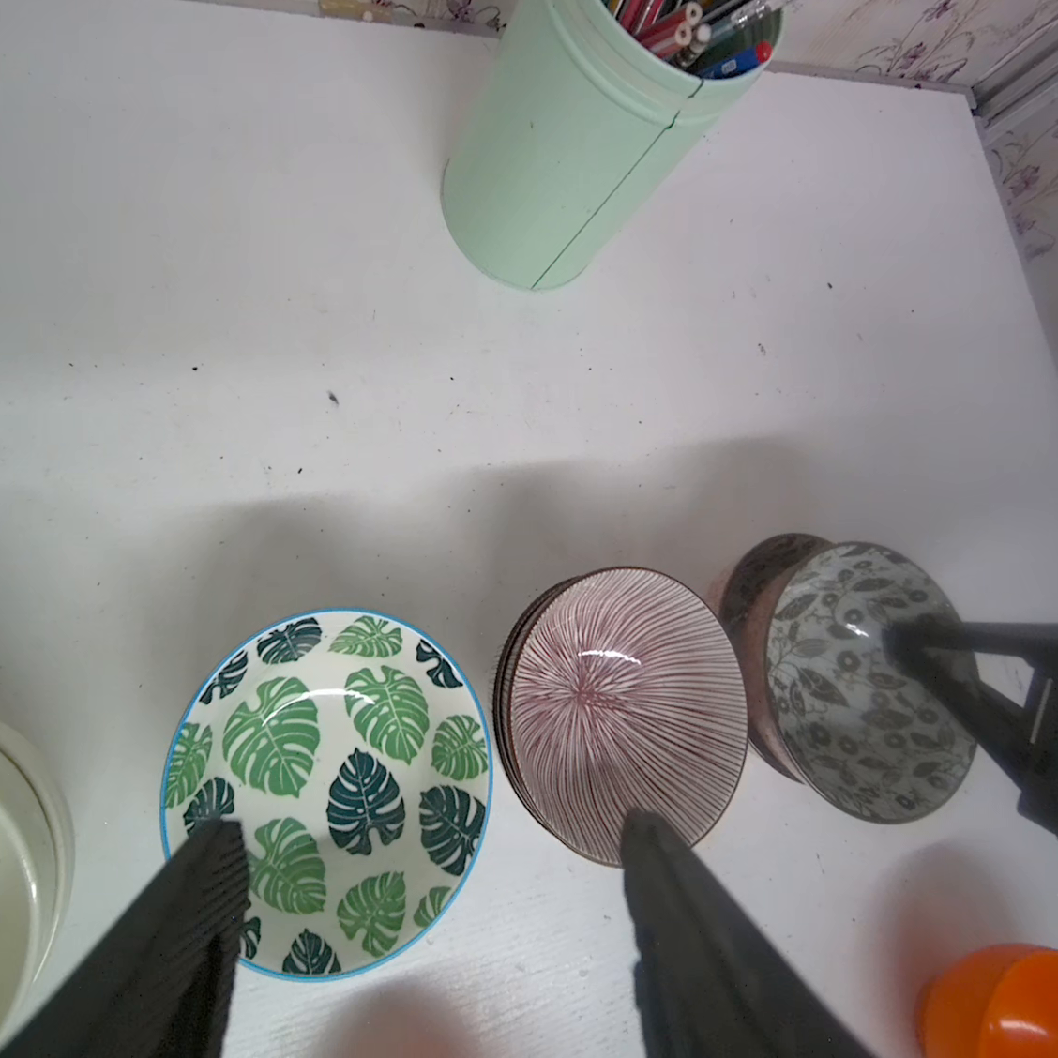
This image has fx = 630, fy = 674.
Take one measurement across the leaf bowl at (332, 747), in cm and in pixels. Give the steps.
Actual size ≈ 12.1 cm
Opposite edges: (235, 651), (430, 926)
Size in pixels = √((430 − 235)² + (926 − 651)²) = 337 px
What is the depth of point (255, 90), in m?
0.360
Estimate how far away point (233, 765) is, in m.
0.260
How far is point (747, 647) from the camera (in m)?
0.303
